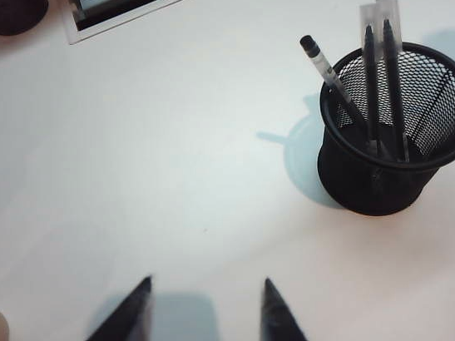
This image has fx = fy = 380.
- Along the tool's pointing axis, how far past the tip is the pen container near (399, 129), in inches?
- ~6.3 in
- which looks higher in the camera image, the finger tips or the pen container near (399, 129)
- the pen container near (399, 129)
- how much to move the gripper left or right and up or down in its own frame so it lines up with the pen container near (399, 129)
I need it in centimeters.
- 11.1 cm right, 3.4 cm down
